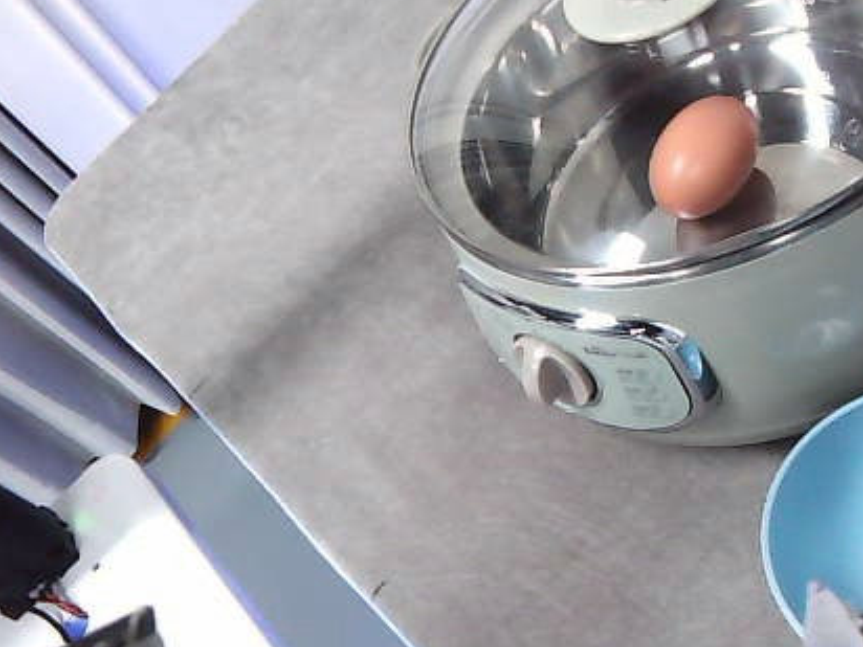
need width of the brown egg at [702, 158]
1) 9 cm
2) 5 cm
3) 26 cm
4) 16 cm
2
Camera distance of the brown egg at [702, 158]?
1) 40 cm
2) 83 cm
3) 28 cm
4) 58 cm
1
